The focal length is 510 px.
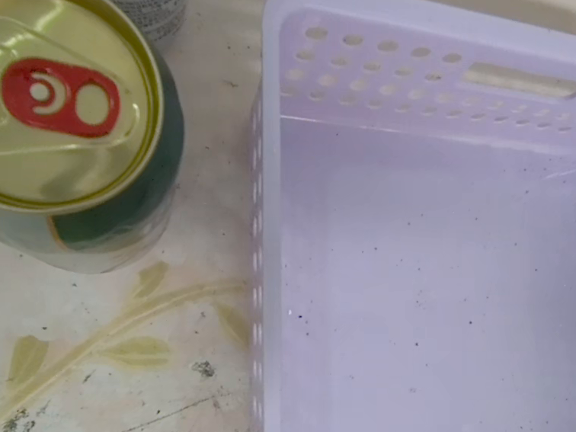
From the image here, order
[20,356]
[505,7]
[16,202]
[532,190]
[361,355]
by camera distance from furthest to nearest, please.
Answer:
[505,7] → [532,190] → [361,355] → [20,356] → [16,202]

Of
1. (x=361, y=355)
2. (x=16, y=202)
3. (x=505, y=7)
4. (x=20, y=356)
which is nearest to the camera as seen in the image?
(x=16, y=202)

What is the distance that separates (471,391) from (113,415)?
0.18 meters

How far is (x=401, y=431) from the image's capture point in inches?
9.95

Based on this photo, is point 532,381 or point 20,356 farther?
point 532,381

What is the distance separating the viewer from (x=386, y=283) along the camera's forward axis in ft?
0.87

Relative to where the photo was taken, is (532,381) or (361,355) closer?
(361,355)

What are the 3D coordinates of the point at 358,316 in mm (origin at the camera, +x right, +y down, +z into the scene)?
(37, 49, 259)

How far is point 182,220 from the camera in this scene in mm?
248

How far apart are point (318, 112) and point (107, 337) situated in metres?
0.14

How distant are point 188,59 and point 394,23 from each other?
10.7cm

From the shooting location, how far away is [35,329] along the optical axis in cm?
22.6

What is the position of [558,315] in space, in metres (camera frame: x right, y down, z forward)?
(0.165, 0.056, 0.289)

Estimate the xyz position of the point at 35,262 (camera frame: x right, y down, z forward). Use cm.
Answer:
(-10.4, 2.0, 23.1)

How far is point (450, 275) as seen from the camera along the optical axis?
0.904ft

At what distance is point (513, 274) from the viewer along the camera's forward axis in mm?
286

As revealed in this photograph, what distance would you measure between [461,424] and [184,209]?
0.18 meters

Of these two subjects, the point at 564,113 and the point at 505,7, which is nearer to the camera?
the point at 564,113

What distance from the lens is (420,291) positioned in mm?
270

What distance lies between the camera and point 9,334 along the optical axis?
224 mm

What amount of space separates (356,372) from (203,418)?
0.251ft

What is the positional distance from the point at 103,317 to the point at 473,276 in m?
0.19

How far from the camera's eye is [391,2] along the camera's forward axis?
199 millimetres
